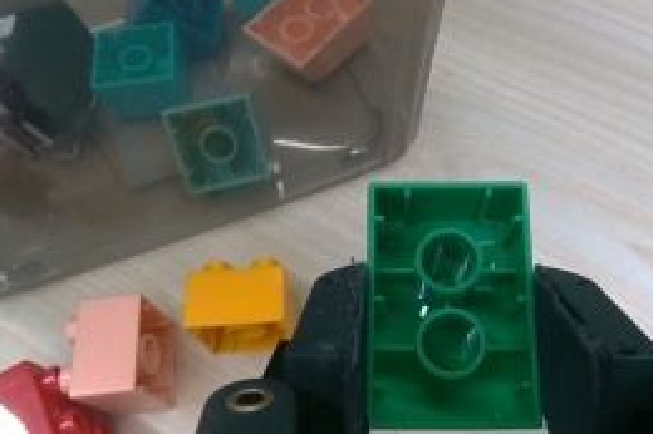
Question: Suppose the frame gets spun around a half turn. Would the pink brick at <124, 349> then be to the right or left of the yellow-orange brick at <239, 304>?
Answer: right

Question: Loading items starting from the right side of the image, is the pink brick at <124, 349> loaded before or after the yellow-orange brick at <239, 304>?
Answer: after

